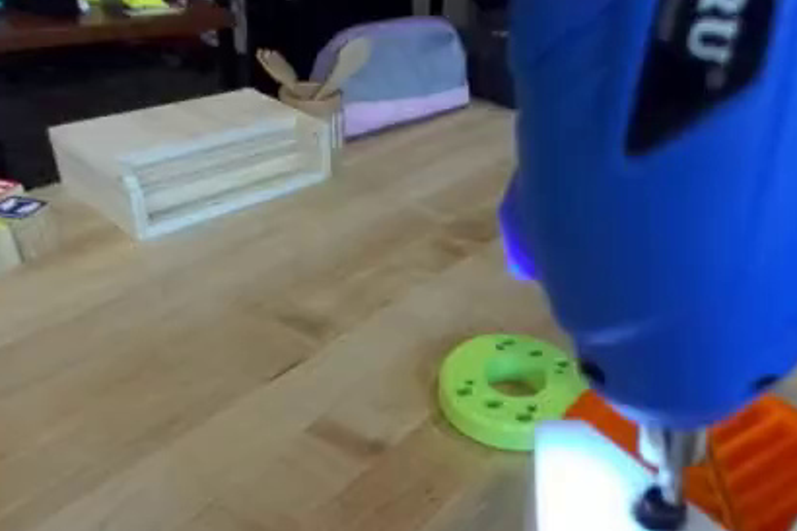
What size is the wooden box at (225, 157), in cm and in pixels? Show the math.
True size ≈ 21.5 cm
Opposite edges: (68, 189), (330, 137)
Size in the image = √((330 − 68)² + (189 − 137)²) = 267 px
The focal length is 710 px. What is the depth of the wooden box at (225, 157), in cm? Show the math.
Distance = focal length × true size / size in the image = 710 × 21.5 / 267 = 57.2 cm
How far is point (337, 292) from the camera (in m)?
0.51
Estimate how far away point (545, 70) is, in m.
0.11
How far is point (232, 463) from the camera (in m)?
0.37
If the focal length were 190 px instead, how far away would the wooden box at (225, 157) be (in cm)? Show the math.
Distance = focal length × true size / size in the image = 190 × 21.5 / 267 = 15.3 cm
